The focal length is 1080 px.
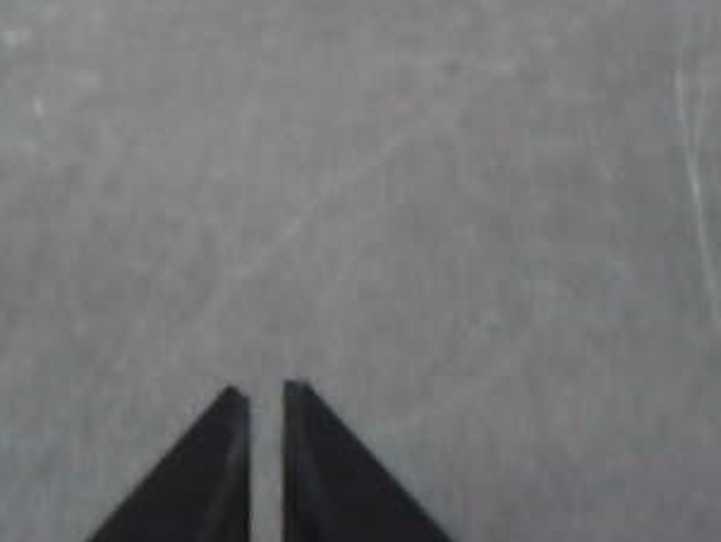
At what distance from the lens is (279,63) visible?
1.462 feet

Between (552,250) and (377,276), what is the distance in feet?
0.199

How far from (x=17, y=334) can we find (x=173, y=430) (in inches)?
2.31

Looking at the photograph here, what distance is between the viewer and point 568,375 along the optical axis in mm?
313

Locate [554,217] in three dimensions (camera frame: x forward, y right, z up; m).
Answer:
(0.374, 0.066, 0.019)

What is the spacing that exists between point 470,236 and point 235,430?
10.13 inches

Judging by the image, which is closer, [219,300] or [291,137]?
[219,300]

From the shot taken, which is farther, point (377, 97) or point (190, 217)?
point (377, 97)

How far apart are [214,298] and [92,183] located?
0.243ft

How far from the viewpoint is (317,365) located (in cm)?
30.6

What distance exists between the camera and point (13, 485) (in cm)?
26.4

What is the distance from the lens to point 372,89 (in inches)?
17.05

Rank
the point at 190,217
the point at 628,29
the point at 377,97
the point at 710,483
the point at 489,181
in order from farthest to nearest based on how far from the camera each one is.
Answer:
1. the point at 628,29
2. the point at 377,97
3. the point at 489,181
4. the point at 190,217
5. the point at 710,483

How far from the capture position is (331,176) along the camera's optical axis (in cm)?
38.1

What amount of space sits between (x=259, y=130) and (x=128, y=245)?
8.5 centimetres

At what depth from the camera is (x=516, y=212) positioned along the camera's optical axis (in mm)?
375

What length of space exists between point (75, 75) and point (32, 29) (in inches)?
1.83

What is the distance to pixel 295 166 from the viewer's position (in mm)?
385

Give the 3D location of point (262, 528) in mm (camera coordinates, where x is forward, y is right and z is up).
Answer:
(261, -23, -60)

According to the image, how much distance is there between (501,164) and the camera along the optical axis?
39.8 centimetres

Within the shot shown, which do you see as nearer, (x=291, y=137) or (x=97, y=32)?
(x=291, y=137)

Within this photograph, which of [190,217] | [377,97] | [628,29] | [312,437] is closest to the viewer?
[312,437]

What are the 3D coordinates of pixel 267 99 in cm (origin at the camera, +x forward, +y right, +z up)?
(42.1, -3.7, 6.8)
